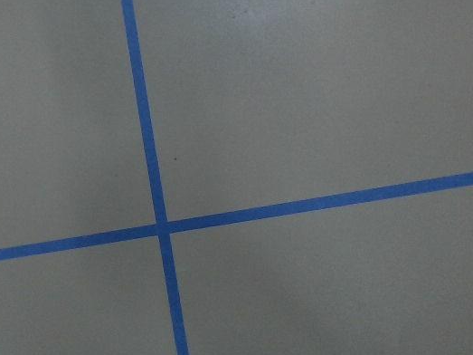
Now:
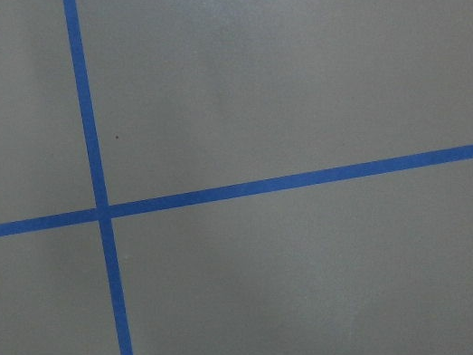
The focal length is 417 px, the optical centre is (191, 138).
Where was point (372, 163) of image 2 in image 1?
[416, 183]
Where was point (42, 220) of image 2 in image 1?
[106, 235]
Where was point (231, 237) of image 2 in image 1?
[283, 252]
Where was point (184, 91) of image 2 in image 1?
[238, 116]
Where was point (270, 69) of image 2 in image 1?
[318, 95]
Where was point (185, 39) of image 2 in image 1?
[239, 68]
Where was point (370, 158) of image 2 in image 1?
[414, 178]
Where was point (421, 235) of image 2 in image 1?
[465, 251]
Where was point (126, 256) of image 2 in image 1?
[184, 269]
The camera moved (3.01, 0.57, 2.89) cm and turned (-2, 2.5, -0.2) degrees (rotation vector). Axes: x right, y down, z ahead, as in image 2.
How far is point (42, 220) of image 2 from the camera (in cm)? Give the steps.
Match in image 1: (106, 235)
Lens distortion: small
With the camera's turn undone = (106, 235) rotated by (2, -2.5, 0.2) degrees = (87, 220)
Shift in x = 87 - 42 = 45 px
Pixels from centre = 87 - 191 = -104 px
Depth = (focal length · move right - pixels from centre · move ahead) / shift = (417 · 3.01 - (-104) · 2.89) / 45 = (1255.17 - (-300.56)) / 45 = 1555.73 / 45 = 34.6 cm
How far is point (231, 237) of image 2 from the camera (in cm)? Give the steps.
Match in image 1: (283, 252)
Lens distortion: small
With the camera's turn undone = (283, 252) rotated by (2, -2.5, 0.2) degrees = (263, 236)
Shift in x = 263 - 231 = 32 px
Pixels from centre = 263 - 191 = 72 px
Depth = (focal length · move right - pixels from centre · move ahead) / shift = (417 · 3.01 - 72 · 2.89) / 32 = (1255.17 - 208.08) / 32 = 1047.09 / 32 = 32.7 cm
